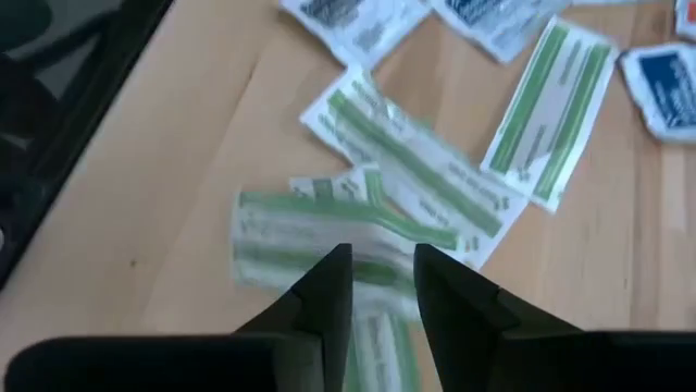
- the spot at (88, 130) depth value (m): 0.141
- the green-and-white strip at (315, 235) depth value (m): 0.128
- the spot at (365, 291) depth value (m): 0.124
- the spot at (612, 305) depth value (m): 0.125
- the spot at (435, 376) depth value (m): 0.116
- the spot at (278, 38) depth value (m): 0.158
